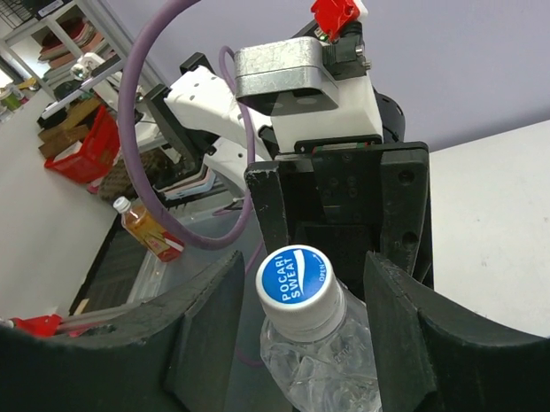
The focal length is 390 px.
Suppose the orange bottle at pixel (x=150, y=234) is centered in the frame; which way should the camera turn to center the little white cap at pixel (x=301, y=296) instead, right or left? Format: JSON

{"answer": "right"}

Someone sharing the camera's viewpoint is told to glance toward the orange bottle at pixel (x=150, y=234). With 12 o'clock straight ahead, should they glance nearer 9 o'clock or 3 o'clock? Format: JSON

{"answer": "9 o'clock"}

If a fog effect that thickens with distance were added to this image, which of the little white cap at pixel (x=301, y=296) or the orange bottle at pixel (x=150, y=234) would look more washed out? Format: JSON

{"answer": "the orange bottle"}

